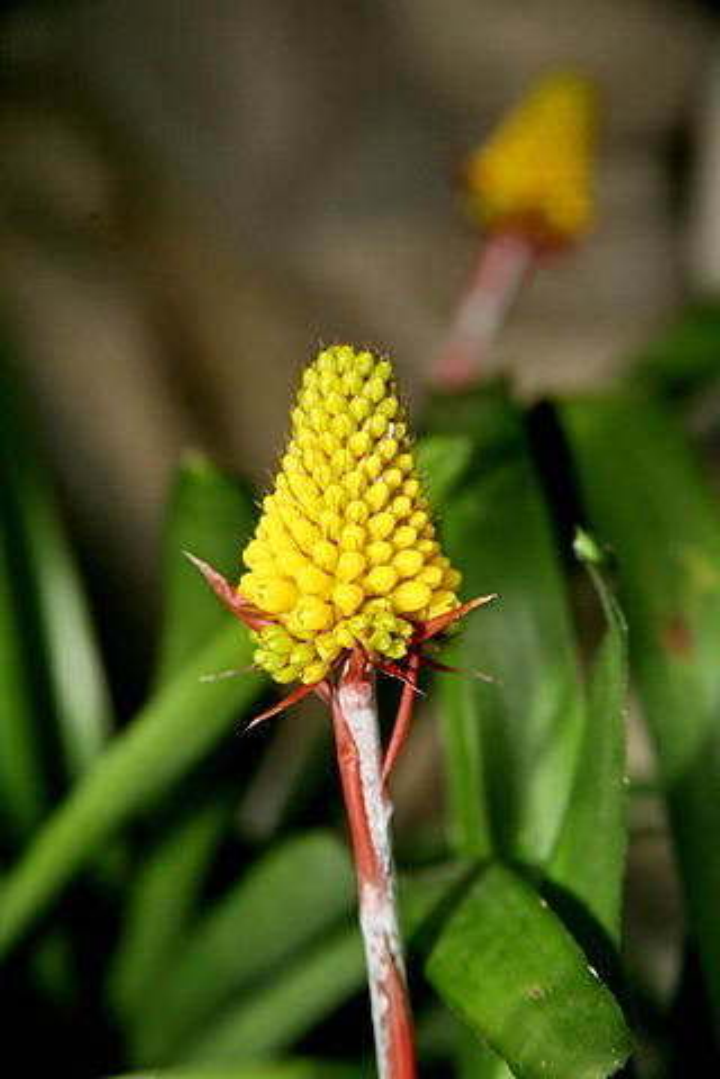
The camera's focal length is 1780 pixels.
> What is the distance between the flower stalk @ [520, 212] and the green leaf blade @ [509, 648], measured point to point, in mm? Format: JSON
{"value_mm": 244}
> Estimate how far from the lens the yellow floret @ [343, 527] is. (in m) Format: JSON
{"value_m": 0.37}
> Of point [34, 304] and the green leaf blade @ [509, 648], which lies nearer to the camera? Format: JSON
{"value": "green leaf blade @ [509, 648]"}
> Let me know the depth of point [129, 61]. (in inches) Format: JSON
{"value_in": 36}
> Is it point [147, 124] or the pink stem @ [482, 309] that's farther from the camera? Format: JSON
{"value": "point [147, 124]"}
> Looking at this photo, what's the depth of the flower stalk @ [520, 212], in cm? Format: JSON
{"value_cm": 69}
